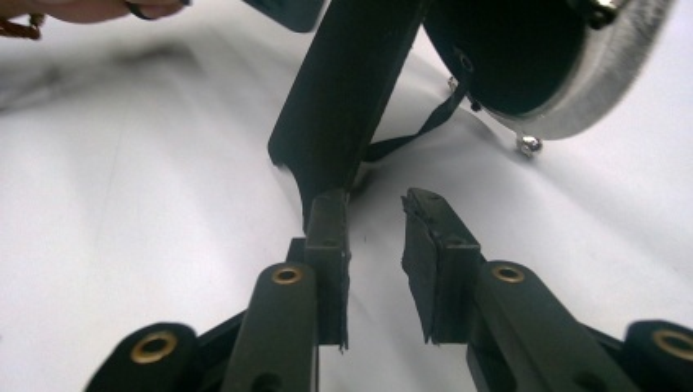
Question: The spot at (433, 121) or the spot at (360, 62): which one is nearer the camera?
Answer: the spot at (360, 62)

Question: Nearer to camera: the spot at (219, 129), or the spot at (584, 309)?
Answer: the spot at (584, 309)

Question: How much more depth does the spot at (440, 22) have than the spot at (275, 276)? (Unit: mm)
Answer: approx. 91 millimetres

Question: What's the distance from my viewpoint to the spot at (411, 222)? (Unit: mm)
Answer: approx. 92 millimetres

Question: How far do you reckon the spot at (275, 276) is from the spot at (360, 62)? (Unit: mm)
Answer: approx. 87 millimetres

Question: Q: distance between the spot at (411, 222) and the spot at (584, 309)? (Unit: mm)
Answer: approx. 87 millimetres

